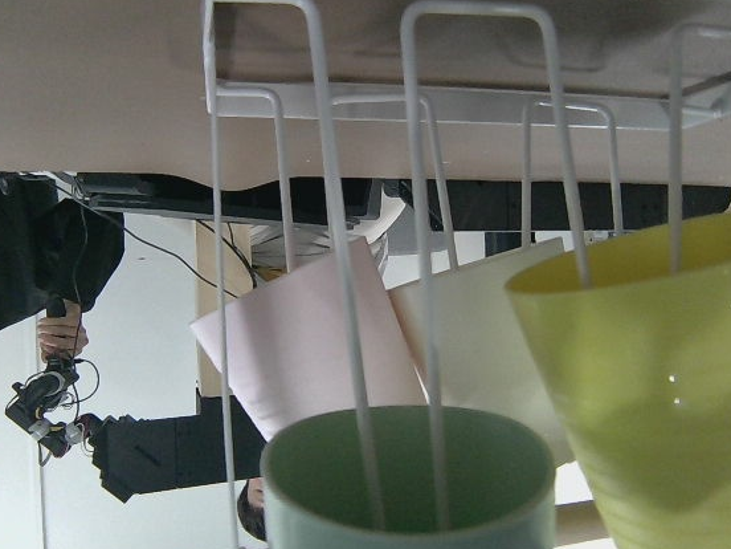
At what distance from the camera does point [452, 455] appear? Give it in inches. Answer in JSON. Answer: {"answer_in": 6.6}
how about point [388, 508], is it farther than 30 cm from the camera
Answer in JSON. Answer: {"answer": false}
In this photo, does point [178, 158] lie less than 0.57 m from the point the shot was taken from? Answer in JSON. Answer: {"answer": true}
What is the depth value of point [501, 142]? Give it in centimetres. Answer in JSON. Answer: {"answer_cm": 41.1}
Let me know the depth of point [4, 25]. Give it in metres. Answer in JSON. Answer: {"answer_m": 0.193}
